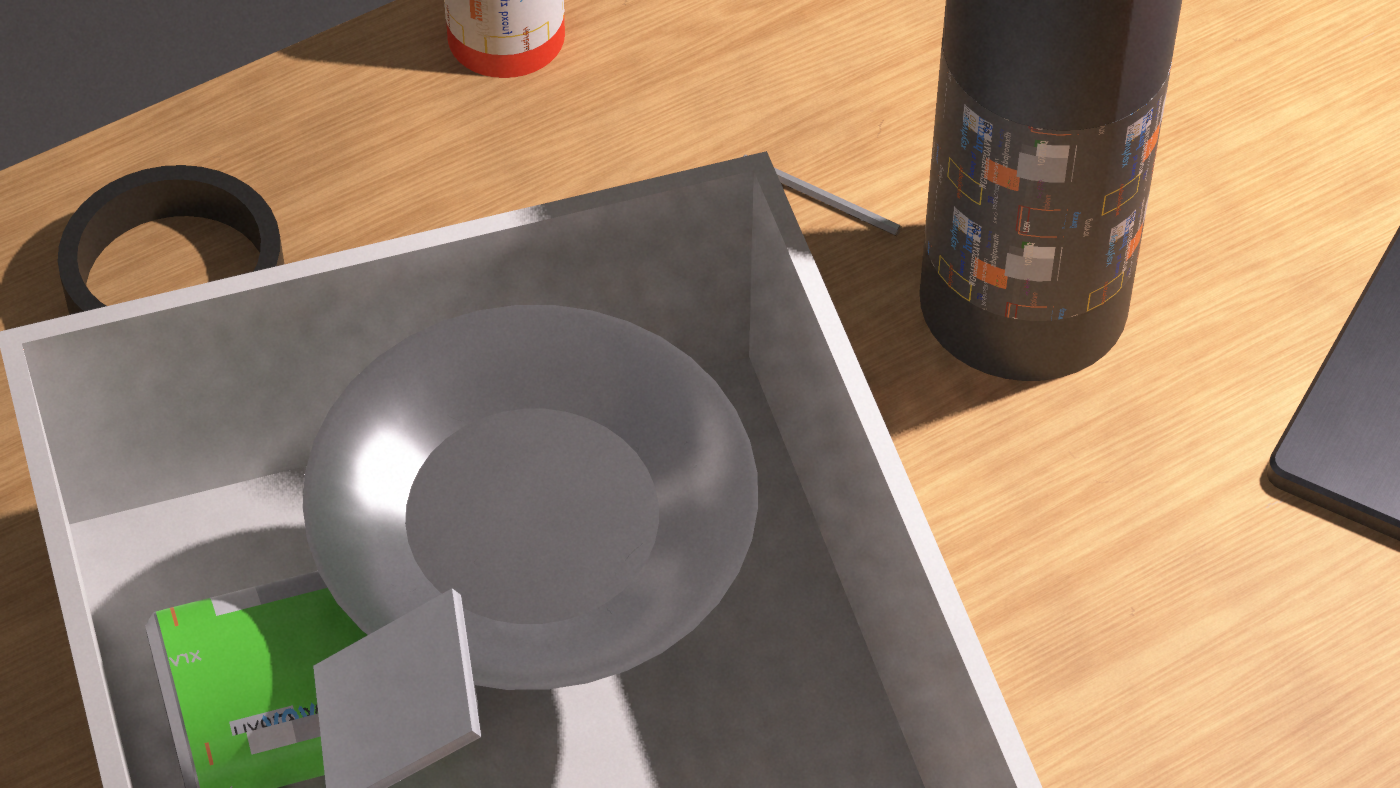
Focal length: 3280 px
Estimate depth: the tile at (397, 698). Measure in feet. Just the number.
3.7
Can you tell how far the plate at (534, 491) is from the camera? Measure in feet. Just the number.
4.0
Let me check the distance from pixel (899, 650) to pixel (262, 465). Measure in feet. Just the number.
0.9
How far are pixel (744, 637) and the plate at (534, 491) from each other? Measure in feet. Just the number.
0.4
